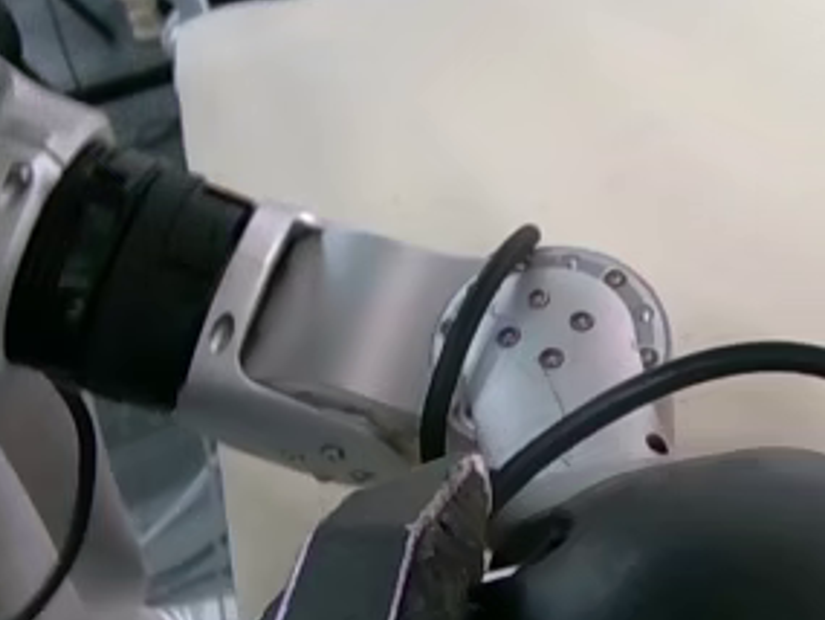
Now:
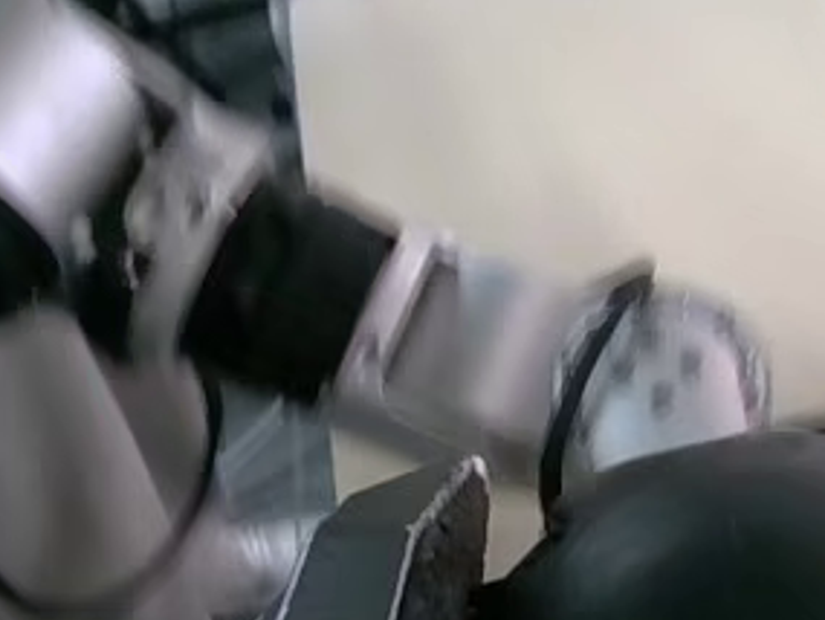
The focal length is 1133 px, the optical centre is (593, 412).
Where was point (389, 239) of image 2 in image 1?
[241, 214]
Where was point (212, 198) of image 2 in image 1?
[37, 171]
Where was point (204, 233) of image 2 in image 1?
[26, 208]
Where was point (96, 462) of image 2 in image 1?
out of view
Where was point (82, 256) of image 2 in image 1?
out of view
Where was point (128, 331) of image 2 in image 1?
out of view
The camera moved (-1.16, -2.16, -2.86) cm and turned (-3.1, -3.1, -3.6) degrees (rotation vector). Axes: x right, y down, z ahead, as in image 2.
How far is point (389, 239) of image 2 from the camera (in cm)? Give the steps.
Match in image 1: (241, 214)
Lens distortion: small
With the camera's turn undone = (241, 214) rotated by (3.1, 3.1, 3.6) degrees = (318, 134)
Parallax in y = 134 - 239 = -105 px
Pixels from centre = 134 - 412 = -278 px
Depth = (focal length * move down - pixels from centre * move ahead) / parallax = (1133 * (-2.16) - (-278) * (-2.86)) / (-105) = (-2447.28 - 795.08) / (-105) = -3242.36 / (-105) = 30.9 cm
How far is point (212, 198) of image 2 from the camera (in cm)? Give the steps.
Match in image 1: (37, 171)
Lens distortion: small
With the camera's turn undone = (37, 171) rotated by (3.1, 3.1, 3.6) degrees = (122, 80)
Parallax in y = 80 - 198 = -118 px
Pixels from centre = 80 - 412 = -332 px
Depth = (focal length * move down - pixels from centre * move ahead) / parallax = (1133 * (-2.16) - (-332) * (-2.86)) / (-118) = (-2447.28 - 949.52) / (-118) = -3396.8 / (-118) = 28.8 cm
